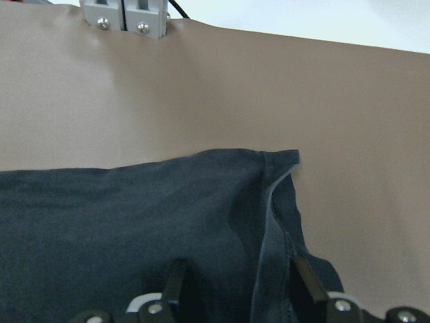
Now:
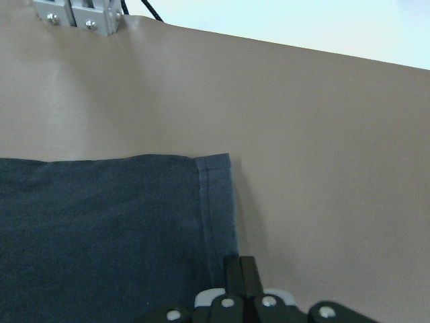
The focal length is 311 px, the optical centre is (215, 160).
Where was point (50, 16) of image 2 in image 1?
[101, 20]
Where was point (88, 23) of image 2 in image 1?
[140, 26]
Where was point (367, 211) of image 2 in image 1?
out of view
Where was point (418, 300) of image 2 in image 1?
out of view
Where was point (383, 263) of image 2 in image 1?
out of view
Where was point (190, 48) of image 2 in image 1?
[240, 47]
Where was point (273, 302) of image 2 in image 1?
on the gripper
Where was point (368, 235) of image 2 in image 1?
out of view
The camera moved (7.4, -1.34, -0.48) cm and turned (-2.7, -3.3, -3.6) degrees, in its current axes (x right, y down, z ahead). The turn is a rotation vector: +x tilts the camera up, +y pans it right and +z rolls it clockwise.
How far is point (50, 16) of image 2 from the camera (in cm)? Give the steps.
Match in image 1: (101, 20)
Lens distortion: small
Corrected for the turn = (101, 20) rotated by (2.7, 3.3, 3.6) degrees = (128, -2)
Shift in x = 128 - 50 = 78 px
Pixels from centre = 128 - 215 = -87 px
Depth = (focal length × move right - pixels from centre × move ahead) / shift = (311 × 7.4 - (-87) × (-0.48)) / 78 = (2301.4 - 41.76) / 78 = 2259.64 / 78 = 29.0 cm
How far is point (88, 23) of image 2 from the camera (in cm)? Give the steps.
Match in image 1: (140, 26)
Lens distortion: small
Corrected for the turn = (140, 26) rotated by (2.7, 3.3, 3.6) degrees = (166, 6)
Shift in x = 166 - 88 = 78 px
Pixels from centre = 166 - 215 = -49 px
Depth = (focal length × move right - pixels from centre × move ahead) / shift = (311 × 7.4 - (-49) × (-0.48)) / 78 = (2301.4 - 23.52) / 78 = 2277.88 / 78 = 29.2 cm
